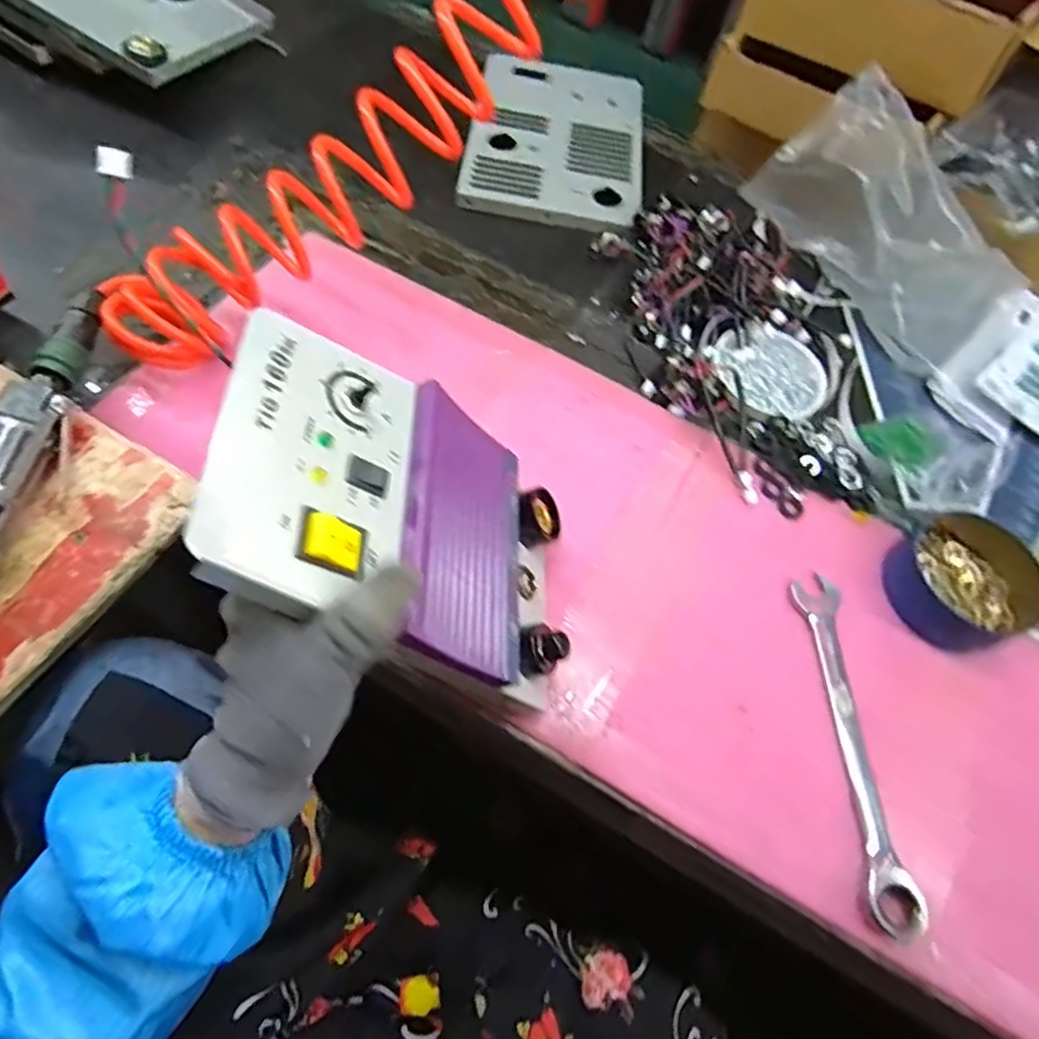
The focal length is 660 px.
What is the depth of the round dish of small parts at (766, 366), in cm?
56.5
